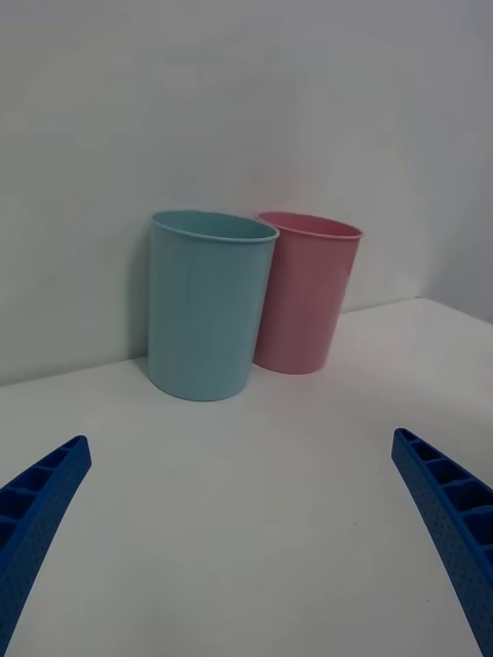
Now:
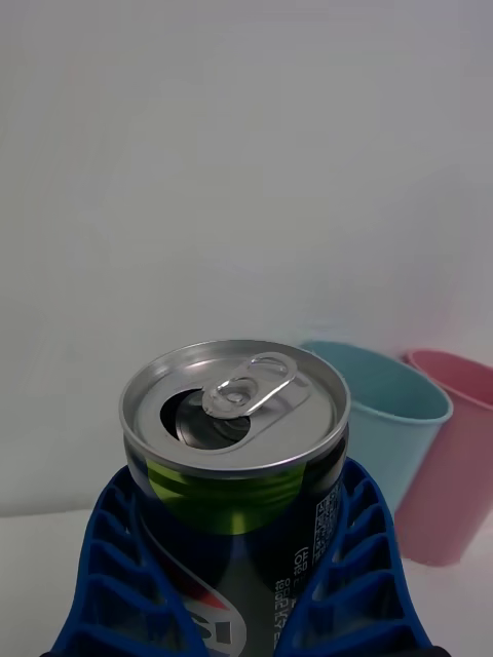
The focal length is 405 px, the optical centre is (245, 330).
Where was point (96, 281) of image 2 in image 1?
out of view
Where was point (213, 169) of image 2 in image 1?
[38, 59]
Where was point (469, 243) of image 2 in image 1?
[289, 112]
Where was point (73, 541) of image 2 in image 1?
out of view
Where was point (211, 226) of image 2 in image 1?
[51, 114]
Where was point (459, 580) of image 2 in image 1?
[324, 375]
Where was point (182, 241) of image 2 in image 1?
[29, 131]
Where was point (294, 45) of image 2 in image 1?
out of view
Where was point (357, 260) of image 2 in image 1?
[194, 135]
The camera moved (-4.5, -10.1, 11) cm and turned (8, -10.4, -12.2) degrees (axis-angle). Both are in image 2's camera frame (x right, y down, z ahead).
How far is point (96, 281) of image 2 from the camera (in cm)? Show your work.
Same point in image 1: out of view, so can't triangulate
Depth: about 35.4 cm
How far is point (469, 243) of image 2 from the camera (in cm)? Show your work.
Same point in image 1: (289, 112)
Lens distortion: small
Without the rotation = (289, 112) rotated by (-8, 10.4, 12.2) degrees = (399, 193)
Shift in x = 399 - 469 = -70 px
Pixels from centre = 399 - 245 = 154 px
Depth = (focal length * move right - pixels from centre * move ahead) / shift = (405 * (-4.5) - 154 * 11) / (-70) = (-1822.5 - 1694) / (-70) = -3516.5 / (-70) = 50.2 cm
